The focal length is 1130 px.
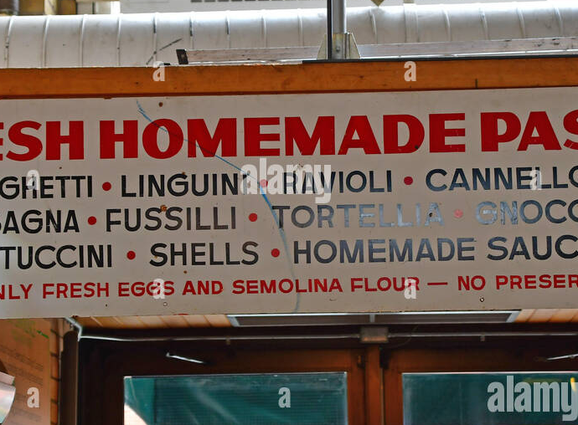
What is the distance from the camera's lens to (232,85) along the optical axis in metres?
3.61

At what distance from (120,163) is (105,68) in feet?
1.07

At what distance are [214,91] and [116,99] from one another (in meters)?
0.31

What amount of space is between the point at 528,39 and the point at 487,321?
1561 mm

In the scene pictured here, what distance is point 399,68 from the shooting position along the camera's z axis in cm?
360

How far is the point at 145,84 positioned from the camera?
142 inches

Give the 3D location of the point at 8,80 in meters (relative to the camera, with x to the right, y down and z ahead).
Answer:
(-0.89, -0.42, 3.61)

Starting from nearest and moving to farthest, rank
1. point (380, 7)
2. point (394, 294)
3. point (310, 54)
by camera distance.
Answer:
point (394, 294)
point (310, 54)
point (380, 7)

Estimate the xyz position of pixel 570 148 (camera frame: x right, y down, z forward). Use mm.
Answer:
(870, -198, 3502)

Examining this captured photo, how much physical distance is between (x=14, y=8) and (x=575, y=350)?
11.3ft

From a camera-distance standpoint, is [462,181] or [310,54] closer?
[462,181]

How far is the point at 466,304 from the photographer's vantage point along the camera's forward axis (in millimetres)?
3392

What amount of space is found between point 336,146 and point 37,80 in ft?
3.21

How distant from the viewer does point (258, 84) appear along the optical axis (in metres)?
3.60

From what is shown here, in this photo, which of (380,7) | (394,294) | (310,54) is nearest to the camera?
(394,294)

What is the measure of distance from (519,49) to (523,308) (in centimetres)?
177

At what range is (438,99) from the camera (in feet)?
11.7

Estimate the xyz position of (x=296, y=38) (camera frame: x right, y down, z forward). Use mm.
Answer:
(38, -825, 5369)

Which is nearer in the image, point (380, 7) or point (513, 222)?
point (513, 222)

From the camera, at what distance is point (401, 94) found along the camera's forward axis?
3.58 meters

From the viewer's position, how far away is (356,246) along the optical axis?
3.46 meters

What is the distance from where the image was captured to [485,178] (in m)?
3.50

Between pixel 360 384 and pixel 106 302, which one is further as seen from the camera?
pixel 360 384
